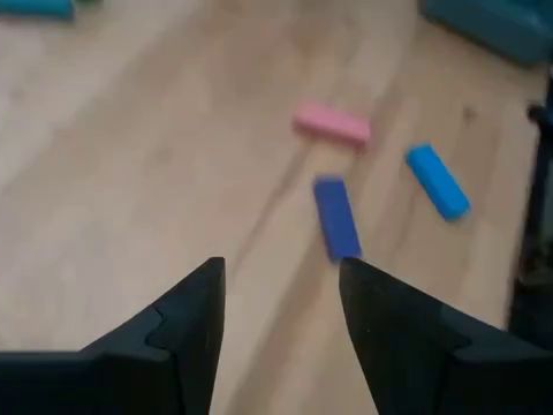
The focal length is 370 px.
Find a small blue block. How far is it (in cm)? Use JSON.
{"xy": [434, 178], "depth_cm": 36.1}
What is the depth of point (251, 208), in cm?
32.4
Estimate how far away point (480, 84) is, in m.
0.457
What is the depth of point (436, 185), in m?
0.358
